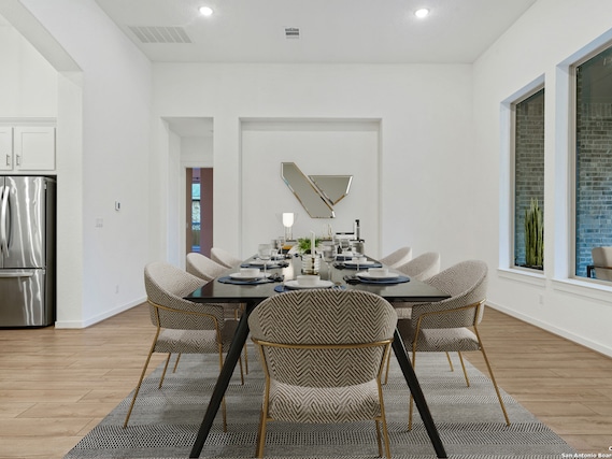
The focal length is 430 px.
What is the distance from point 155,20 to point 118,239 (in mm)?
2510

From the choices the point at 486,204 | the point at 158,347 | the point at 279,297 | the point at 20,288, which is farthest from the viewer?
the point at 486,204

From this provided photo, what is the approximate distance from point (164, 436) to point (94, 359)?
152 centimetres

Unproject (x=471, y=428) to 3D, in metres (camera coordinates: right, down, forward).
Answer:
(0.80, 0.96, 2.07)

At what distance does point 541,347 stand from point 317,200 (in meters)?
3.53

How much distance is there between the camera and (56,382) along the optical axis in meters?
2.74

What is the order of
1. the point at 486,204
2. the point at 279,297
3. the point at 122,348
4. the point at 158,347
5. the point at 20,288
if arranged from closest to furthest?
the point at 279,297 → the point at 158,347 → the point at 122,348 → the point at 20,288 → the point at 486,204

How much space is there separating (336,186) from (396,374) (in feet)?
12.2

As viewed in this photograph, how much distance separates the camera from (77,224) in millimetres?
4223

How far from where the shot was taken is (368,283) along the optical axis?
2085 mm

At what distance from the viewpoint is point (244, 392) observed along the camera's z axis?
2.54 m

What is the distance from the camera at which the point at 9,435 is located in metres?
2.03

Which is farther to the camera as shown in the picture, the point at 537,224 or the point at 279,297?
the point at 537,224

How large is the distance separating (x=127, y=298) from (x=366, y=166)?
3.66m

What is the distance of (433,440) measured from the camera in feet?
5.75

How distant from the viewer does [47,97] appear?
4.56 metres

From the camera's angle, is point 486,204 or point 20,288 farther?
point 486,204

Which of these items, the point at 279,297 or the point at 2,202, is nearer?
the point at 279,297

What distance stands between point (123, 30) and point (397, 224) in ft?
13.8

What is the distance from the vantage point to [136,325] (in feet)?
14.3

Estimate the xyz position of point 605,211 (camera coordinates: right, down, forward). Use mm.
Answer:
(2523, -154, 3614)

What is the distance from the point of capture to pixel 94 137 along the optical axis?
447cm

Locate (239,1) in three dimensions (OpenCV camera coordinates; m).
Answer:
(-0.69, -2.35, 4.45)
